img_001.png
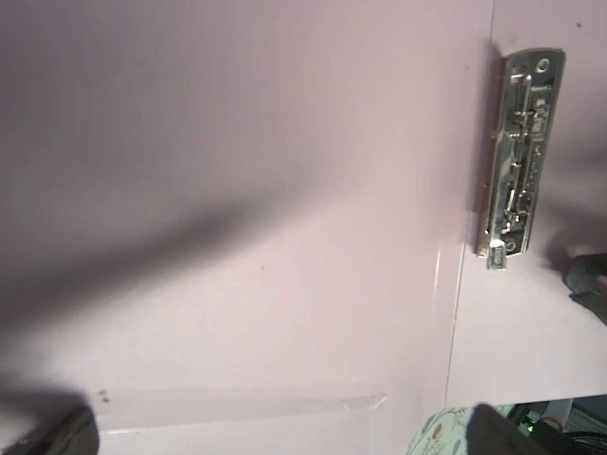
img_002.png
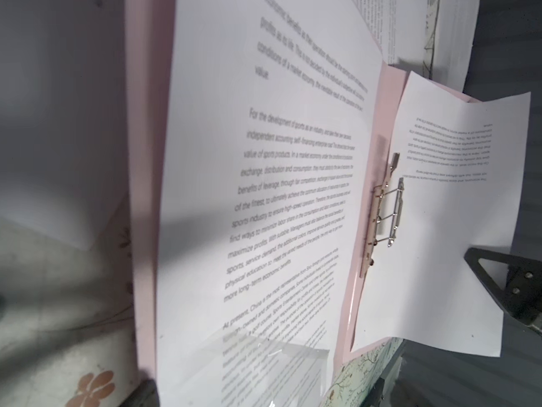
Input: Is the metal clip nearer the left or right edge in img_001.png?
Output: right
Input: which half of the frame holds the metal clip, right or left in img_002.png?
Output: right
